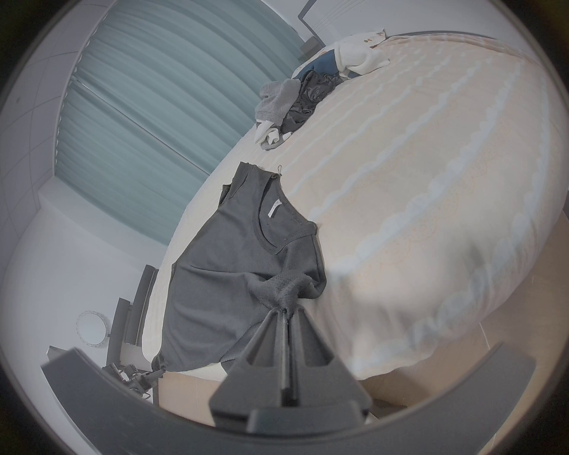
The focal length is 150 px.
Depth estimate for the spot at pixel (396, 134), please.
1) 360 mm
2) 230 mm
3) 147 mm
4) 563 mm
3) 147 mm

Depth estimate for the spot at pixel (361, 252), please.
1) 262 mm
2) 121 mm
3) 1223 mm
4) 566 mm
2) 121 mm

Depth estimate for the spot at pixel (389, 118), please.
1) 331 mm
2) 167 mm
2) 167 mm

Depth estimate for the spot at pixel (306, 138), please.
1) 654 mm
2) 305 mm
2) 305 mm

Depth estimate for the spot at pixel (343, 261), please.
1) 205 mm
2) 129 mm
2) 129 mm

Depth estimate for the spot at pixel (348, 192), please.
1) 78 mm
2) 112 mm
3) 54 mm
4) 162 mm
4) 162 mm

